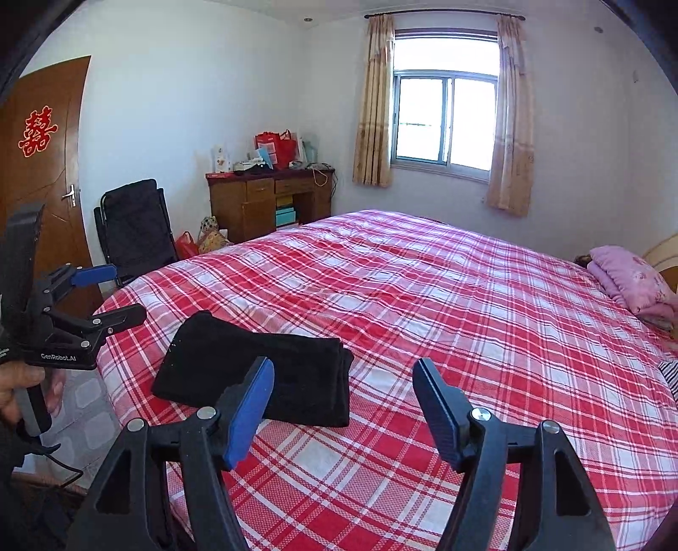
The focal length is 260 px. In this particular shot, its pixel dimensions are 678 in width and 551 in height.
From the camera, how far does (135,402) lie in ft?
0.929

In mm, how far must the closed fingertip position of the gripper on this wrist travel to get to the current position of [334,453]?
213

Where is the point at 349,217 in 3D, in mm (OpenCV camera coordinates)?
(43, -389, 1333)

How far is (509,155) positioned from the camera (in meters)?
1.501

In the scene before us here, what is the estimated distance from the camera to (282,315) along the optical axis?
1.700 feet

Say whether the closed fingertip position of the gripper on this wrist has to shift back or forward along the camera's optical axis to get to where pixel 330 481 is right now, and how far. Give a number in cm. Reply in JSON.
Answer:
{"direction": "forward", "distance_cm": 11.1}

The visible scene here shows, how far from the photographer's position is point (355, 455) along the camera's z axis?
0.878 feet

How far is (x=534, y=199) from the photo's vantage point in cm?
160.0

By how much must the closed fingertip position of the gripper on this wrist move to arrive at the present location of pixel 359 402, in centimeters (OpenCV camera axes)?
(2.4, 12.2, 21.8)

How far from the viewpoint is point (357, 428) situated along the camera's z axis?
308mm

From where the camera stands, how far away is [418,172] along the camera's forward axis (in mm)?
2149

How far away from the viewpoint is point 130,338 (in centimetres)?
38.3

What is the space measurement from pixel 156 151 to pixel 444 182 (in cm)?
250.6

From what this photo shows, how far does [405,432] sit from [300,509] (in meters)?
0.166

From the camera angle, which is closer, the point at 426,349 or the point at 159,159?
the point at 426,349

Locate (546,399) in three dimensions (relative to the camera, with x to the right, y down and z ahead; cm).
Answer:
(35.4, 18.5, 31.7)

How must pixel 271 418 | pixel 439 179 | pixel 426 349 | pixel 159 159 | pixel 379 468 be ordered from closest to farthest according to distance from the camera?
pixel 379 468
pixel 271 418
pixel 426 349
pixel 159 159
pixel 439 179

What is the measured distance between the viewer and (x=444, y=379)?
1.266ft

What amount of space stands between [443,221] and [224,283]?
208.0 centimetres

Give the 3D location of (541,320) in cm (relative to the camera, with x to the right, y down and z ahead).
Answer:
(52.6, 7.5, 53.6)

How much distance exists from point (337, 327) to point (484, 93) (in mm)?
2445

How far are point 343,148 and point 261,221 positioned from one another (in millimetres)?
1221

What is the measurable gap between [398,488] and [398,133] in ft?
8.729

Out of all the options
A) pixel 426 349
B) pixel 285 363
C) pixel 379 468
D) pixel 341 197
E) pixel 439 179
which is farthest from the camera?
pixel 341 197

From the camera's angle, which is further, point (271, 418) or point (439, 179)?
point (439, 179)

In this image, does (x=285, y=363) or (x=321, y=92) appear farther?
(x=321, y=92)

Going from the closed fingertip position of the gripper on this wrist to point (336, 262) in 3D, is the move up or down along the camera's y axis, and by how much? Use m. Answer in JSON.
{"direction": "up", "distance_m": 0.124}
